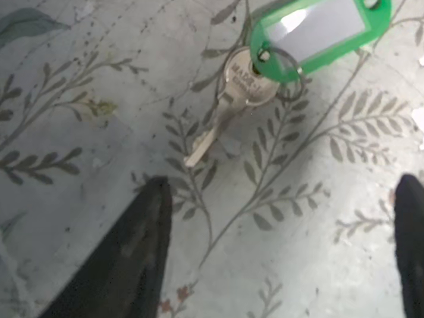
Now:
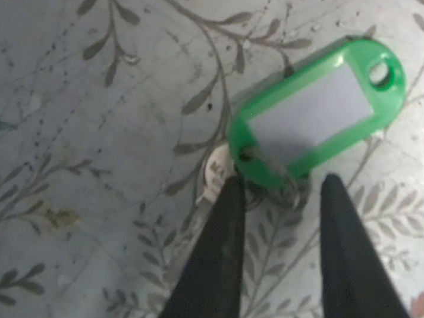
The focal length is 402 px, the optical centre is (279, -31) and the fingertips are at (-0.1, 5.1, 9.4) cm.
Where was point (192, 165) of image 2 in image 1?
[216, 67]
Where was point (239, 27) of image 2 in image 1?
out of view
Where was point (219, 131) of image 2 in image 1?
[241, 39]
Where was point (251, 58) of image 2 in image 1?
out of view
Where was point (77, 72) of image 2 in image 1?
out of view
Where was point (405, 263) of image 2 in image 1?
[386, 158]
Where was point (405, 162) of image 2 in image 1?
[389, 74]
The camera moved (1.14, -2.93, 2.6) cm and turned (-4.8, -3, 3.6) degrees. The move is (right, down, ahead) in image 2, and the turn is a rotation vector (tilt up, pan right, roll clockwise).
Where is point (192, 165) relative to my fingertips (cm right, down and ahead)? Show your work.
Same point in image 1: (216, 67)
Lens distortion: small
With the camera's turn undone = (216, 67) rotated by (4.8, 3, -3.6) degrees = (243, 34)
Parallax in y = 34 − 165 = -131 px
Pixels from centre = 34 − (-31) = 65 px
Depth = (focal length × move down − pixels from centre × move ahead) ÷ parallax = (402 × (-2.93) − 65 × 2.6) ÷ (-131) = (-1177.86 − 169) ÷ (-131) = -1346.86 ÷ (-131) = 10.3 cm
Right of the camera ≈ -2.2 cm
Down from the camera ≈ 4.7 cm
Offset = (right, down, depth) − fingertips = (-2.2, 4.7, 10.3) − (-0.1, 5.1, 9.4) = (-2.1, -0.4, 0.9) cm
Between the fingers? maybe
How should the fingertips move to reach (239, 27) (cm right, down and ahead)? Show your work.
Same point in image 1: out of view, so can't triangulate
Estimated depth ≈ 10.6 cm
Right of the camera = (x − centre x) × depth ÷ focal length = (239 − 279) × 10.6 ÷ 402 = -1.1 cm
Down from the camera = (y − centre y) × depth ÷ focal length = (27 − (-31)) × 10.6 ÷ 402 = 1.5 cm
Offset = (right, down, depth) − fingertips = (-1.1, 1.5, 10.6) − (-0.1, 5.1, 9.4) = (-1.0, -3.6, 1.2) cm
Between the fingers? no
